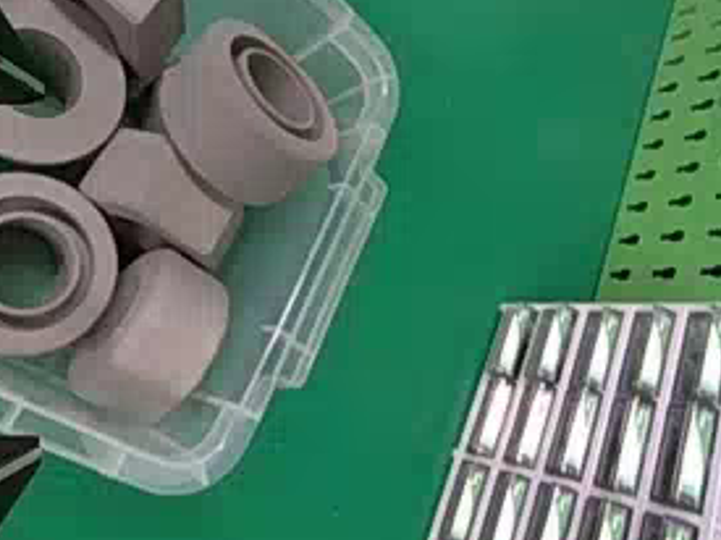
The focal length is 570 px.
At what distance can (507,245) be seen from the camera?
25.04 inches

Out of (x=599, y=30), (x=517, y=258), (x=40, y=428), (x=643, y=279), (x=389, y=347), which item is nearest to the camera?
(x=40, y=428)

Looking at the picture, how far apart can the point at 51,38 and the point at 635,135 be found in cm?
75.2

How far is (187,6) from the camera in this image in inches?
13.80

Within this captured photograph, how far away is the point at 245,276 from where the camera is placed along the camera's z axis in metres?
0.343

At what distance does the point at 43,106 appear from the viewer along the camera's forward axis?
340 millimetres

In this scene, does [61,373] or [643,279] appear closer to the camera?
[61,373]

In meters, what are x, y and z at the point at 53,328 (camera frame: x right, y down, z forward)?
(-0.168, 0.032, 0.293)

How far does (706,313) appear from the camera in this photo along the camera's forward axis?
0.472m

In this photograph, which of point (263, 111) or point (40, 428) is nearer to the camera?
point (40, 428)

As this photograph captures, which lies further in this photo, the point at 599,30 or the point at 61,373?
the point at 599,30

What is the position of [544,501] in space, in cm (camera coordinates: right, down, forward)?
(14.7, 18.9, 47.6)

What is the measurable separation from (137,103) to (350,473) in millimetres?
343

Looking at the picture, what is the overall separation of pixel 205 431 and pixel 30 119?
193 mm

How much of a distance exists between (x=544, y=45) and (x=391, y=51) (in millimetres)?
248

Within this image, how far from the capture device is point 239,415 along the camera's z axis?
276mm

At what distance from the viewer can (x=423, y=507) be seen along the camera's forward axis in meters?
0.538

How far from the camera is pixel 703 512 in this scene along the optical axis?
1.318 feet

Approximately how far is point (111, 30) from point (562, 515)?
0.470 m

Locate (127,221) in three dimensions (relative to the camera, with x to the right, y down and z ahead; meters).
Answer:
(-0.140, -0.029, 0.327)

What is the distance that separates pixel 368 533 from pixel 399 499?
44 millimetres

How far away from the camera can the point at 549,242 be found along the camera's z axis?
682mm

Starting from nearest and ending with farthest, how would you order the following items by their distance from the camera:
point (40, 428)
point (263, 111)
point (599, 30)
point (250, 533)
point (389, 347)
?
point (40, 428) < point (263, 111) < point (250, 533) < point (389, 347) < point (599, 30)
